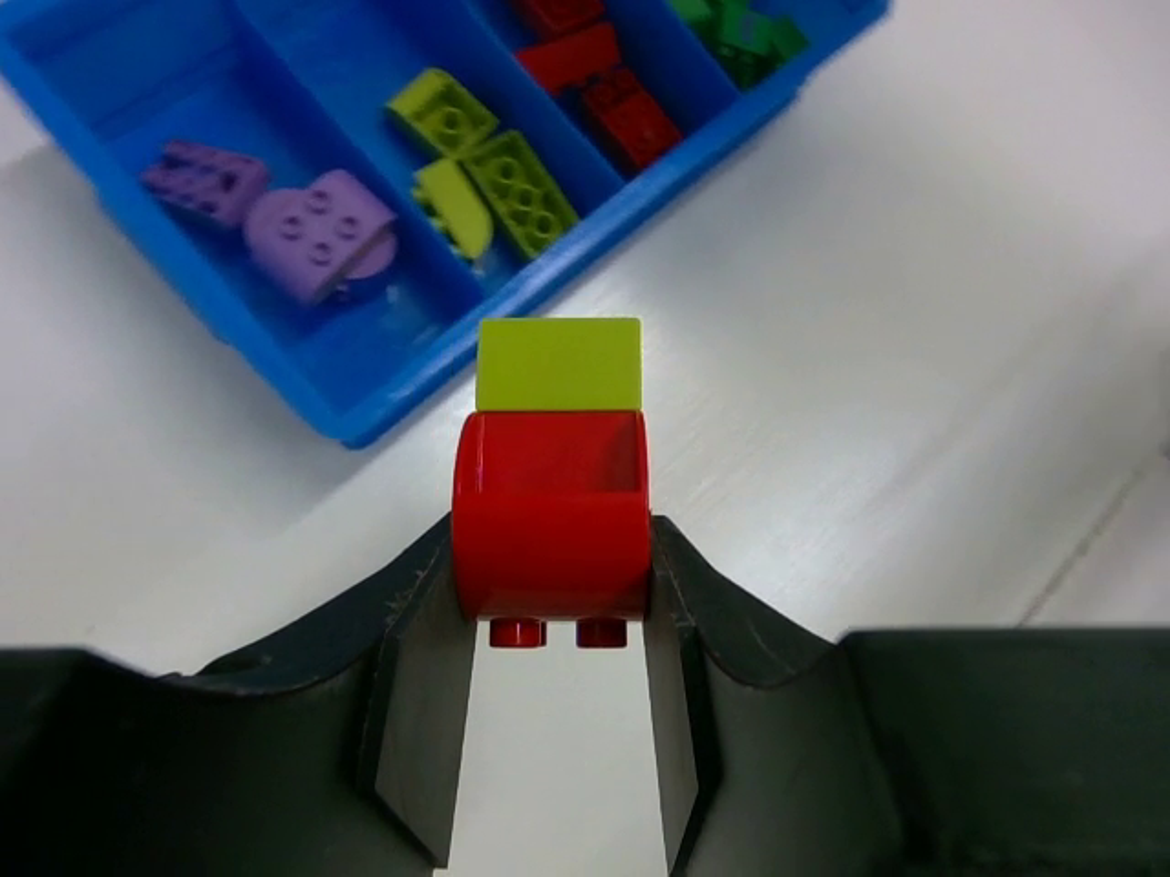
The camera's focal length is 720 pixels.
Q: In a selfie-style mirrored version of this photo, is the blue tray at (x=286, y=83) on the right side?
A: yes
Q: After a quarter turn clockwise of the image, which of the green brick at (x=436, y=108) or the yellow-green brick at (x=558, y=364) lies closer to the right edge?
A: the green brick
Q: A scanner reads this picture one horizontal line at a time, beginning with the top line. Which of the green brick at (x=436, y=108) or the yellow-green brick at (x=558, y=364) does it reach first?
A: the green brick
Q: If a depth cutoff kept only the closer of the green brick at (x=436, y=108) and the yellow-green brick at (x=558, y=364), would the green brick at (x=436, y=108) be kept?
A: no
